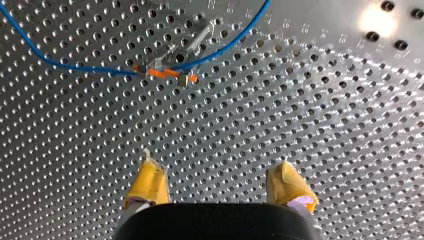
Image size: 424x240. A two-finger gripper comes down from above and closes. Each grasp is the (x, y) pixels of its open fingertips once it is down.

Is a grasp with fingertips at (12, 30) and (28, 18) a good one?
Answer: Yes

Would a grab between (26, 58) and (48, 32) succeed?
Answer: Yes

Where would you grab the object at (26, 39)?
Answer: [[26, 47], [41, 35]]

